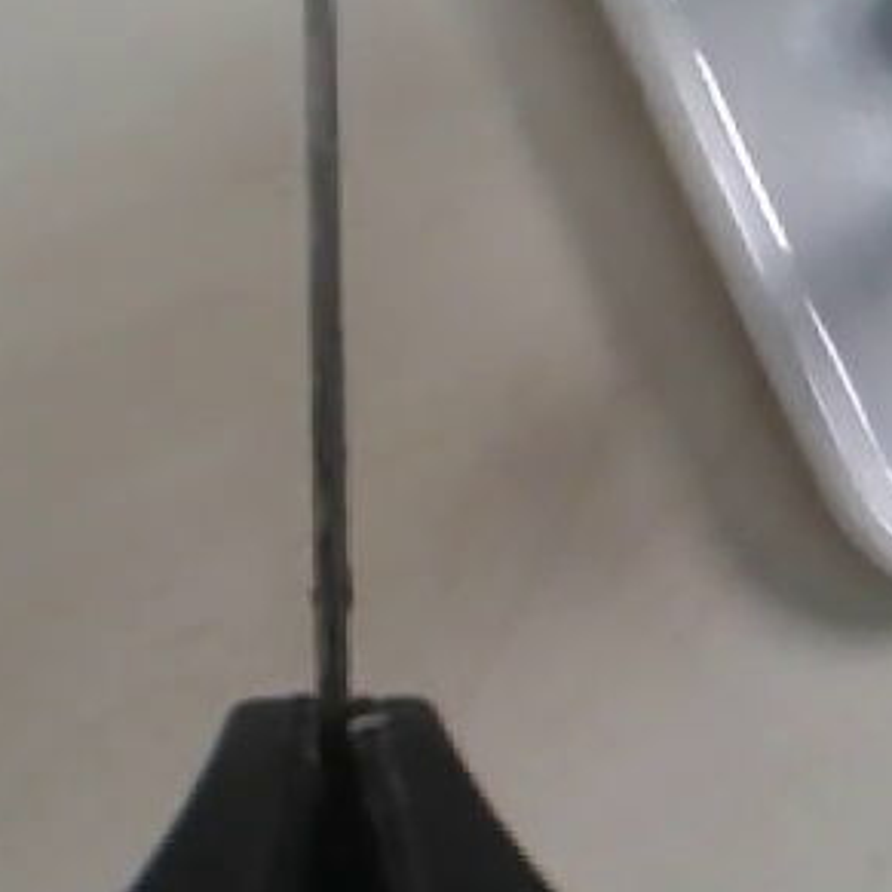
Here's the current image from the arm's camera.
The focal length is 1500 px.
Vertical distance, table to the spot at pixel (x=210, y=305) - 0.000 m
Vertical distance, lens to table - 0.240 m
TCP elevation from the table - 0.122 m
